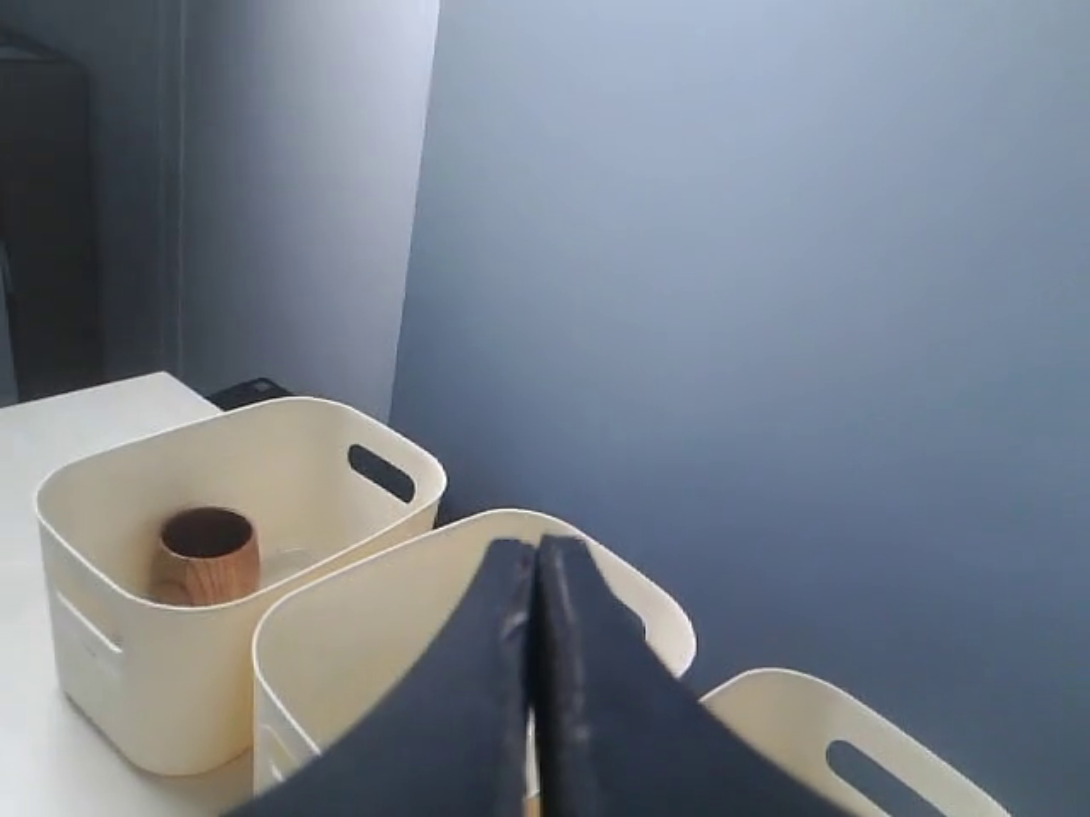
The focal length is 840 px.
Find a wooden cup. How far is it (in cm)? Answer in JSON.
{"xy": [206, 562], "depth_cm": 57.5}
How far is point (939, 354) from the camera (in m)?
0.71
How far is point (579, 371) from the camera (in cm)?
97.9
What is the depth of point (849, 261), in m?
0.75
